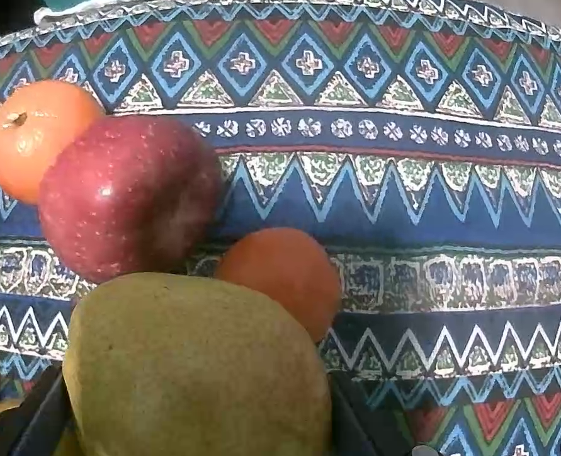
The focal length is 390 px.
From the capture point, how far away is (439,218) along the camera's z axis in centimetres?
18.3

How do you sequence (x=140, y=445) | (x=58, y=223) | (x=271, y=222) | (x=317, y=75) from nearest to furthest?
1. (x=140, y=445)
2. (x=58, y=223)
3. (x=271, y=222)
4. (x=317, y=75)

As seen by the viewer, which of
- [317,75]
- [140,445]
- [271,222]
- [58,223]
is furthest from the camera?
[317,75]

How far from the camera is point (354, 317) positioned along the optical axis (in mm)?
167

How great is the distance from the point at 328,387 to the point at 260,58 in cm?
17.5

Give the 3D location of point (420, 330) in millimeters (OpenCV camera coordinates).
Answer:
(64, 43, 163)

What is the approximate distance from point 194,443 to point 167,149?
0.306 feet

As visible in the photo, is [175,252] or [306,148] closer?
[175,252]

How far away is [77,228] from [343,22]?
0.186 m

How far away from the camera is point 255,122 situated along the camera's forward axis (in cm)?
19.8

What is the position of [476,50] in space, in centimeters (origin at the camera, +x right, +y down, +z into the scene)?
(13.0, -11.3, 20.6)

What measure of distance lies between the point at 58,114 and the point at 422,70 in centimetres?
19.5

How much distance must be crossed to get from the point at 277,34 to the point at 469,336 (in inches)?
7.31

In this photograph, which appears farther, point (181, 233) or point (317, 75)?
point (317, 75)

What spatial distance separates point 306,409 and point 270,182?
0.393 ft

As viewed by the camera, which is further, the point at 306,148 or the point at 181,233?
the point at 306,148

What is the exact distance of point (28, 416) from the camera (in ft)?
0.227

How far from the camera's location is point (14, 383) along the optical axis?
0.477 ft

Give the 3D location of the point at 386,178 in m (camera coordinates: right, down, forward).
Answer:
(0.054, -0.025, 0.190)

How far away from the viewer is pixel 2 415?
0.067 m

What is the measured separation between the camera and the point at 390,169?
0.629 ft

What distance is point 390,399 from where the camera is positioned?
6.01 inches

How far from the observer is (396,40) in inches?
8.21
